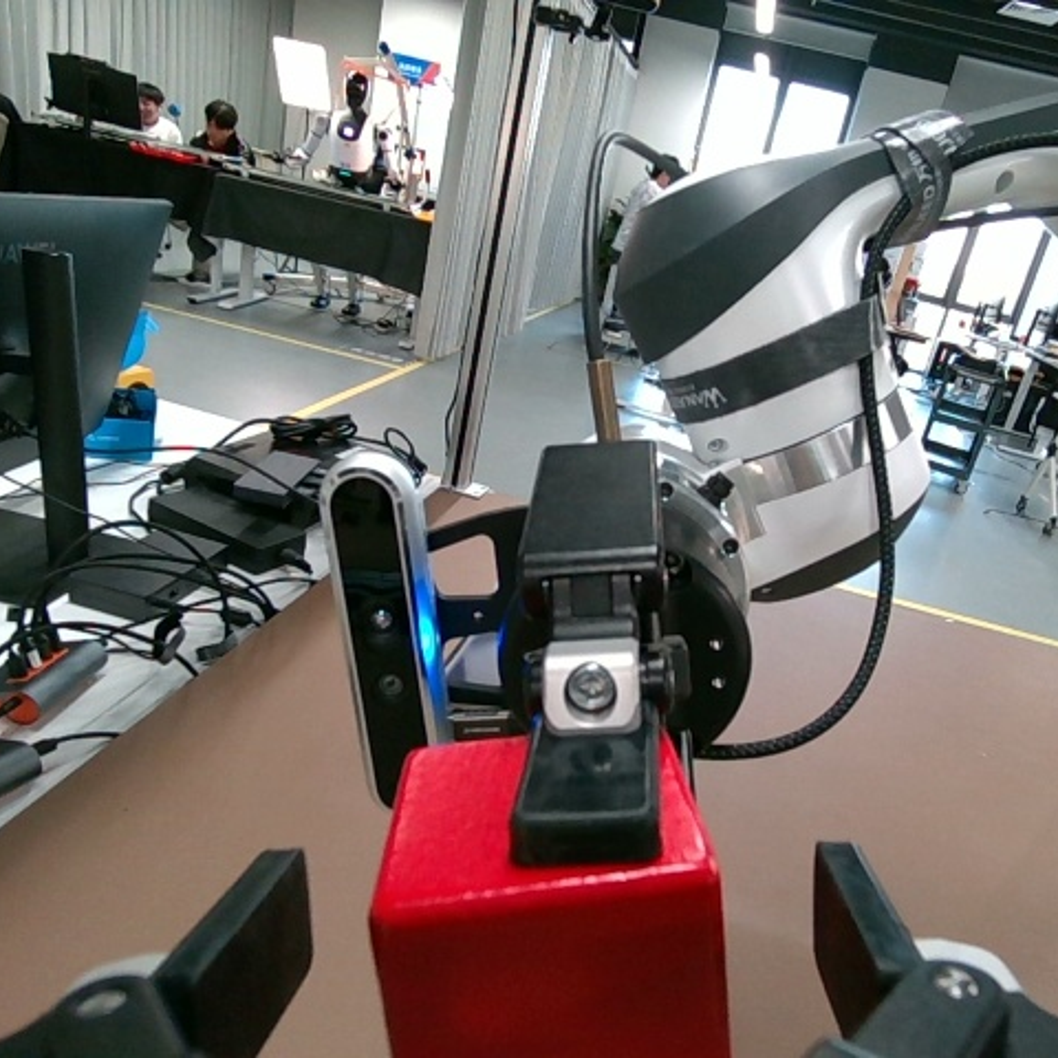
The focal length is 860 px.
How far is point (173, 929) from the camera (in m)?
0.57
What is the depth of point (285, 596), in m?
1.00
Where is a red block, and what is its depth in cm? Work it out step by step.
Location: (508, 959)
Edge pixels: (375, 898), (719, 898)
Size in the image = 719 − 375 = 344 px
Real size ≈ 5.5 cm
Depth = focal length × real size ÷ size in the image = 860 × 5.5 ÷ 344 = 13.8 cm
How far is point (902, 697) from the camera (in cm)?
112.8
